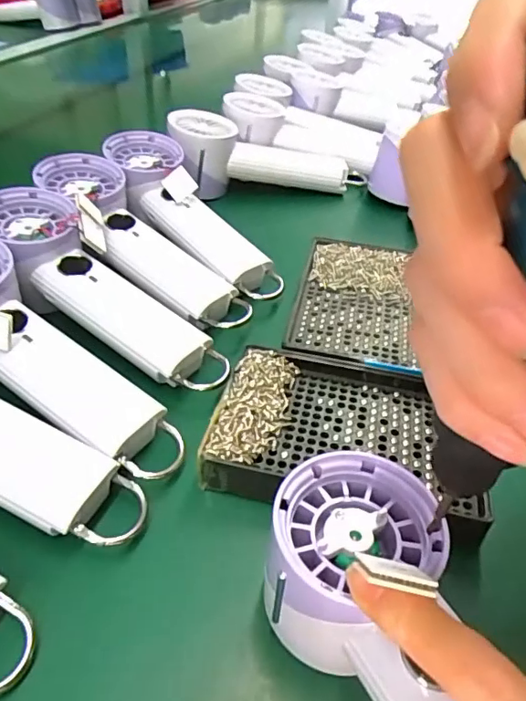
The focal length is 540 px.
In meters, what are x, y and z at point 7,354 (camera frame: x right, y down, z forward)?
(-0.133, 0.002, 0.280)

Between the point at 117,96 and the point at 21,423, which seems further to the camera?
the point at 117,96

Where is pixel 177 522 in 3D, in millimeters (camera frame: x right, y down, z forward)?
(-41, 84, 262)

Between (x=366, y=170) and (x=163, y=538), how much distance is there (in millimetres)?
438

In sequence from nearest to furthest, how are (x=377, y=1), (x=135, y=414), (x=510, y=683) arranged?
1. (x=510, y=683)
2. (x=135, y=414)
3. (x=377, y=1)

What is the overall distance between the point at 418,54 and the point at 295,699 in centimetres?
100.7

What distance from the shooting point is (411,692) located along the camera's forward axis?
16.7 cm

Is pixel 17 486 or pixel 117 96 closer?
pixel 17 486

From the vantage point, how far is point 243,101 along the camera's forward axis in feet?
1.793

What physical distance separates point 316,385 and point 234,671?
14.8 cm

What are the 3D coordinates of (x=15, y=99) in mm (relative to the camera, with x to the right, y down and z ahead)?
(-465, -472, 1016)

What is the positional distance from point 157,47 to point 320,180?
1.136m

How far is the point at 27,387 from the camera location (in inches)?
10.88

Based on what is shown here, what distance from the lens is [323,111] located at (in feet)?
2.062

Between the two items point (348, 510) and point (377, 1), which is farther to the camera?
point (377, 1)

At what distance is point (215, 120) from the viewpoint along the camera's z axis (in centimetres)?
50.9

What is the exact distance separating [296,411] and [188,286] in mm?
125

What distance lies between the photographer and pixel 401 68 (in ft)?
2.797

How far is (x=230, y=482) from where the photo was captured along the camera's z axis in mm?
262

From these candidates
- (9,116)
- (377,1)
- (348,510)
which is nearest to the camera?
(348,510)

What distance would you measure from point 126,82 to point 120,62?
68mm

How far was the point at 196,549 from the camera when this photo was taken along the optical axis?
25.8cm

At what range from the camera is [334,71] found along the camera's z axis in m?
0.715
